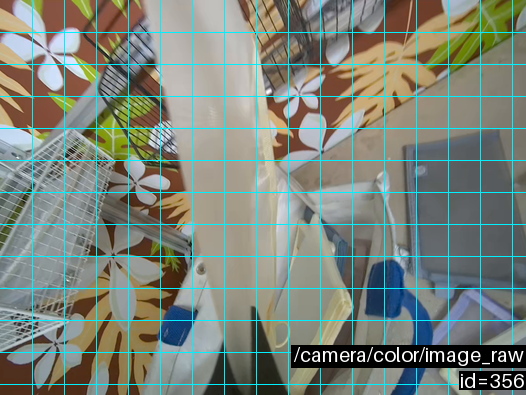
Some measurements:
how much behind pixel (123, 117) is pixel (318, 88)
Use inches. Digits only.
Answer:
2.4
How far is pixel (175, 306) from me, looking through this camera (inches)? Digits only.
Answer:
10.0
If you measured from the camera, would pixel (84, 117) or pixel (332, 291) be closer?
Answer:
pixel (332, 291)
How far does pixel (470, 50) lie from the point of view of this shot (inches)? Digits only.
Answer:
18.2
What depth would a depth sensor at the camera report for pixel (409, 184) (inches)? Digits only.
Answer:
15.9
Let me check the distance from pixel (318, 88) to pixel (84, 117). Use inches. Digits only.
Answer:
16.4
